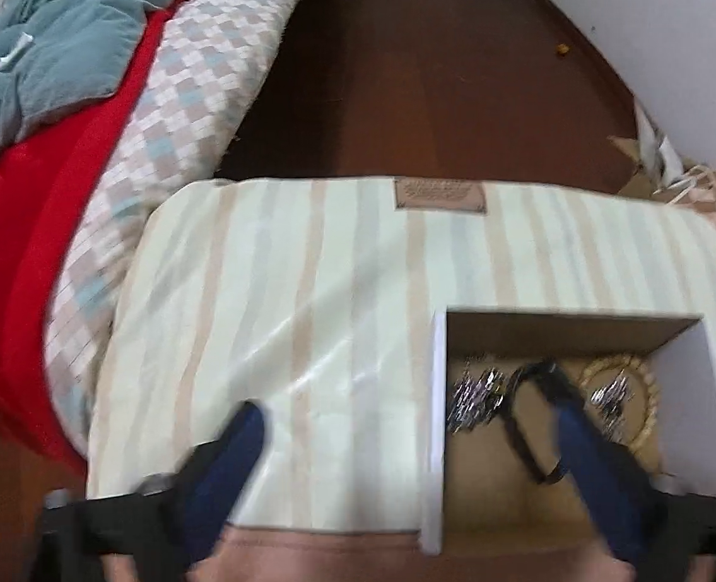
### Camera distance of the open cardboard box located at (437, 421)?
16.1 cm

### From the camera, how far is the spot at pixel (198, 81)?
40.7 cm

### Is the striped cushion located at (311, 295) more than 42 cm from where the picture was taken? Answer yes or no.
no

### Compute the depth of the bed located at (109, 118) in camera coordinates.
34.4 cm

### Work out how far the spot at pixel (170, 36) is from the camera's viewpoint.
44.3 cm

